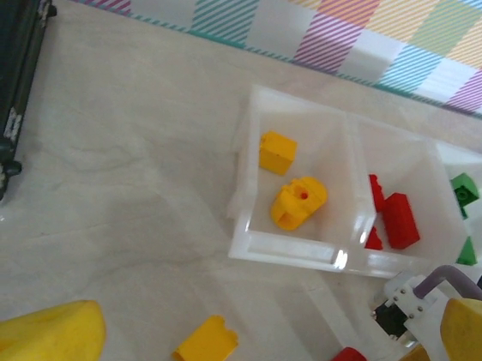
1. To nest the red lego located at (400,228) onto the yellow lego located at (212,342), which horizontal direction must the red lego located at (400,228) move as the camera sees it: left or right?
Left
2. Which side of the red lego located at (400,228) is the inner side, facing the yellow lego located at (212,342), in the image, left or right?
Left
